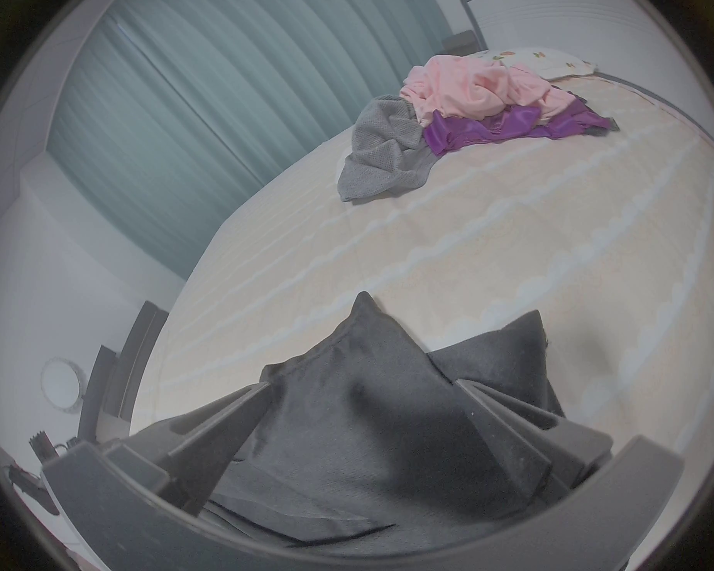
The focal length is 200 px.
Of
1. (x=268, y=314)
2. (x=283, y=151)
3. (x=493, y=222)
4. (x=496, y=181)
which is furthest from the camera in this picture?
(x=283, y=151)

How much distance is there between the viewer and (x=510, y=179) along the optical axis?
0.167 meters

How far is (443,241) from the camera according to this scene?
0.170 meters

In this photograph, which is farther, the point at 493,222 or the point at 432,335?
the point at 493,222

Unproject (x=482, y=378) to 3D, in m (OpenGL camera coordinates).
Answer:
(0.066, -0.049, -0.089)

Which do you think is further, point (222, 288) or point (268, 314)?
point (222, 288)

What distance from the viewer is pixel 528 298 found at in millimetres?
107

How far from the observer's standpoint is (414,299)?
0.153 metres

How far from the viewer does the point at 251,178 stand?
1275 millimetres

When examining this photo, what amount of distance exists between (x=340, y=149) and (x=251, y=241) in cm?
42.9

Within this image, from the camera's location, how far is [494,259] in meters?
0.135

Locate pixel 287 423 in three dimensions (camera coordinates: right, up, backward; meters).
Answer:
(-0.055, -0.109, -0.134)

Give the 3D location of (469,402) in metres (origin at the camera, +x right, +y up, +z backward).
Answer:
(0.049, -0.051, -0.073)

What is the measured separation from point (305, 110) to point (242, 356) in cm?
144.1

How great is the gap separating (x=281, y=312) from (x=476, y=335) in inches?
8.14

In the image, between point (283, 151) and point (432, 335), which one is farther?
point (283, 151)

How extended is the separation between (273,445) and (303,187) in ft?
1.835

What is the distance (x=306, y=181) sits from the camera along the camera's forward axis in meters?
0.546

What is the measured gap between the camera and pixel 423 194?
224 mm

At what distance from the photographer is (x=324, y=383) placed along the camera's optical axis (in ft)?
0.467

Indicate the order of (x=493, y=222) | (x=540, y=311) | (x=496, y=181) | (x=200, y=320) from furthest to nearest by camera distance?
(x=200, y=320)
(x=496, y=181)
(x=493, y=222)
(x=540, y=311)

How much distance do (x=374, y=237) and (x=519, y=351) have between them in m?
0.178

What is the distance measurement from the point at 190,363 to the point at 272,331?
0.852 ft
